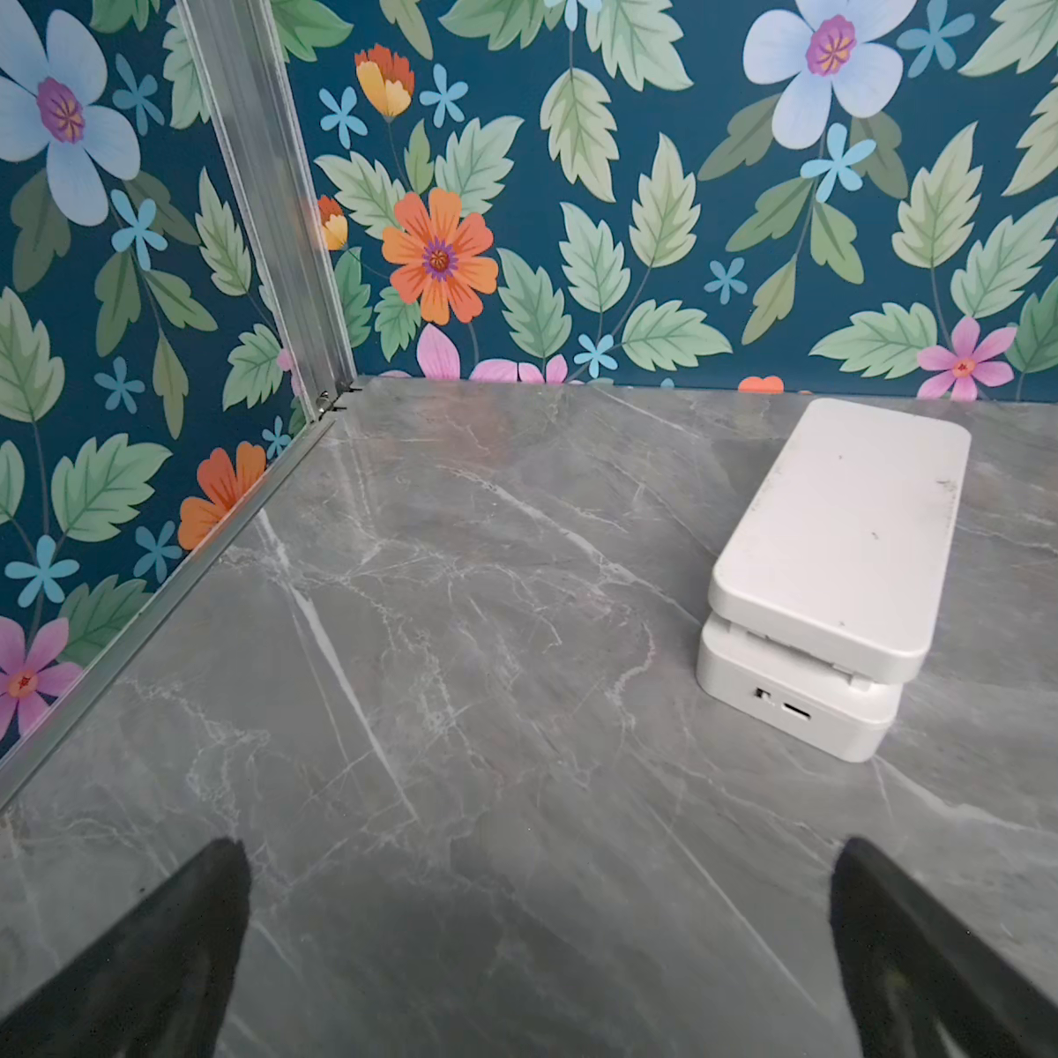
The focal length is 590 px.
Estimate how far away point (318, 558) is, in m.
0.302
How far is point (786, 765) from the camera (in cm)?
20.6
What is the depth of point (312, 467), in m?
0.368
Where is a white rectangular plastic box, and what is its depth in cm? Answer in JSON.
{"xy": [832, 563], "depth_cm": 20.0}
